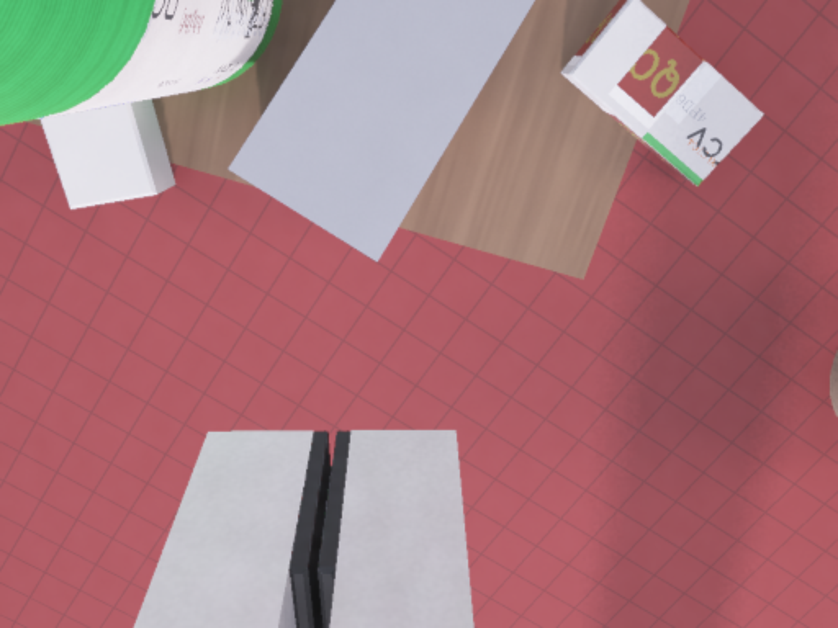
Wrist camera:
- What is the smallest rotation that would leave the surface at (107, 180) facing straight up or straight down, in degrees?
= 0
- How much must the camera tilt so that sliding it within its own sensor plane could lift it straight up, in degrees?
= 70
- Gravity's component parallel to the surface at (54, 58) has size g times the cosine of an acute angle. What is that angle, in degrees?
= 29
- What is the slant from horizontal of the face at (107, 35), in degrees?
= 89
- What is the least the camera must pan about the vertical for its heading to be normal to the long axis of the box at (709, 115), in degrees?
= 38
